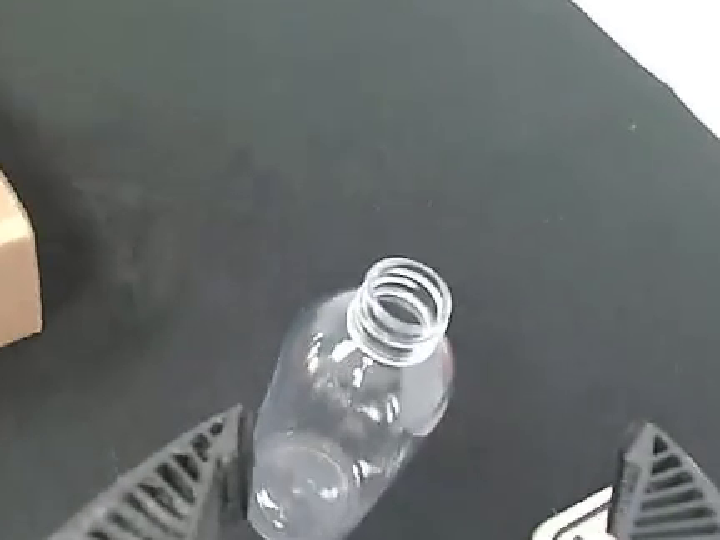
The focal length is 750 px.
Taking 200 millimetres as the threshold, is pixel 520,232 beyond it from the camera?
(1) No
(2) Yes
2
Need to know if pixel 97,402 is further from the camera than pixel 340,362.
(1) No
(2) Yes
2
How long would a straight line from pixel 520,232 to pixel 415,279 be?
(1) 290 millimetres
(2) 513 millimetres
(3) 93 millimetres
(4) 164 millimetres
4
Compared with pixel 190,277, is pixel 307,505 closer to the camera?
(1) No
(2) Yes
2
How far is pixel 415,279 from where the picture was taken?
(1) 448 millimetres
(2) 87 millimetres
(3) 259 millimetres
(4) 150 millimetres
4
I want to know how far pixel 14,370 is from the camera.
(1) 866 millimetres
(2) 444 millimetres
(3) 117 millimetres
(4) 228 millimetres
4
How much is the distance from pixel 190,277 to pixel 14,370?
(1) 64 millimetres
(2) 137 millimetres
1
